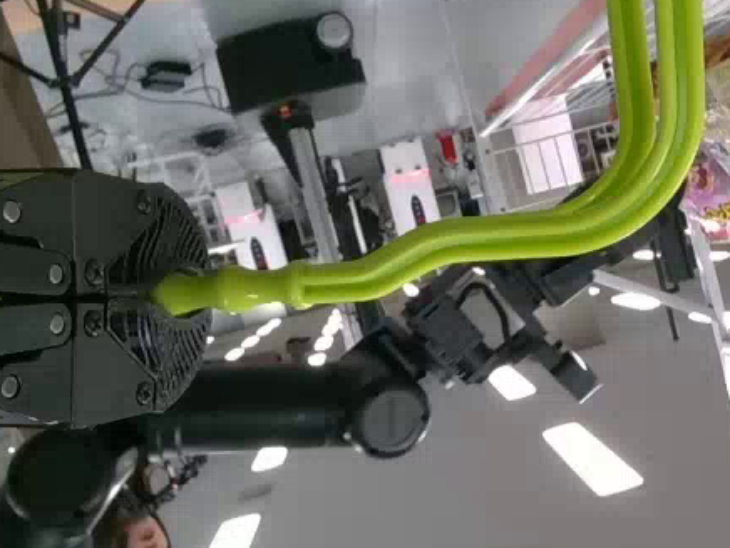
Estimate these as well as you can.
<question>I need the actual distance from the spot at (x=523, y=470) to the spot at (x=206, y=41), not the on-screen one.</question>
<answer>3.05 m.</answer>
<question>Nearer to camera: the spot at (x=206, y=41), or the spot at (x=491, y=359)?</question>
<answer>The spot at (x=491, y=359).</answer>
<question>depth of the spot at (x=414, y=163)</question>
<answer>7.23 m.</answer>
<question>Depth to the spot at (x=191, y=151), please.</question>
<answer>4.74 m.</answer>
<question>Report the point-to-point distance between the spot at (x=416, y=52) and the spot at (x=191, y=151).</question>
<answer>1.78 m.</answer>
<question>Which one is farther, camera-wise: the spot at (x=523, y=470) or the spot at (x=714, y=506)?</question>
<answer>The spot at (x=523, y=470).</answer>
